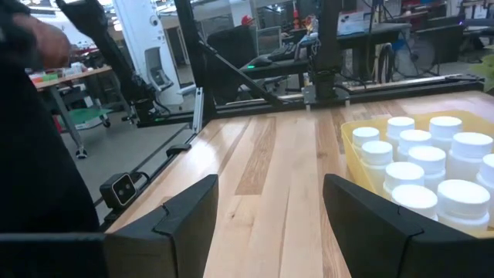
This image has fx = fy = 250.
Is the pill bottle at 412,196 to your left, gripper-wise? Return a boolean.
False
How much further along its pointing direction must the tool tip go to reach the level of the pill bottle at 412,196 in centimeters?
9.8 centimetres.
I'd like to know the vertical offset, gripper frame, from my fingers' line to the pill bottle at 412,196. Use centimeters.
7.1 centimetres down.
